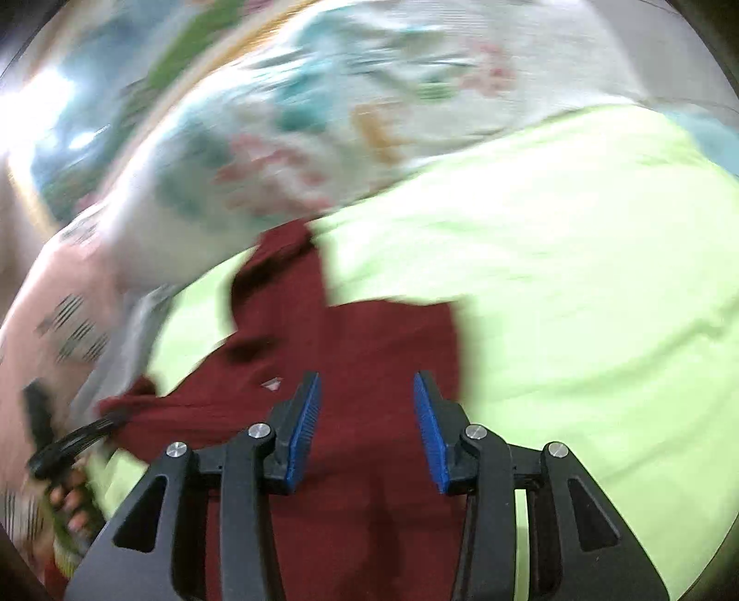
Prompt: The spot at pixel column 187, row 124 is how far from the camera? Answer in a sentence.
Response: I'd say 39.1 cm.

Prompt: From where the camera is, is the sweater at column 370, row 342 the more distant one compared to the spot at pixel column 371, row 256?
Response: Nope.

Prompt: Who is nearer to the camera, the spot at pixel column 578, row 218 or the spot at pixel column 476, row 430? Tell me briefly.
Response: Should be the spot at pixel column 476, row 430.

